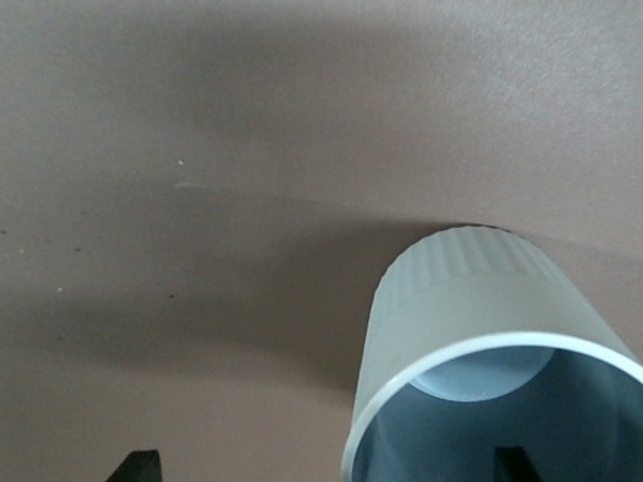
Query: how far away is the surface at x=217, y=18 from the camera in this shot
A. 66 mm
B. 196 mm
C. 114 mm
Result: B. 196 mm
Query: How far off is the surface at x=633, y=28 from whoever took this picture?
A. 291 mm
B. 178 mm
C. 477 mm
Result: B. 178 mm
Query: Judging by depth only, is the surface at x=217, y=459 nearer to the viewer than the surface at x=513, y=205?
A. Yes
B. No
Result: B. No
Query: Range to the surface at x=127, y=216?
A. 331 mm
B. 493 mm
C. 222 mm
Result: C. 222 mm
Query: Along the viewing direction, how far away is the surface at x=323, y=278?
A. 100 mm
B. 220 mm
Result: B. 220 mm
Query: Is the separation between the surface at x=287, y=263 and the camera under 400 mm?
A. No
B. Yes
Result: B. Yes
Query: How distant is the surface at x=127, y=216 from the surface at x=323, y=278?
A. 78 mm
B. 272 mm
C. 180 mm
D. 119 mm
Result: A. 78 mm
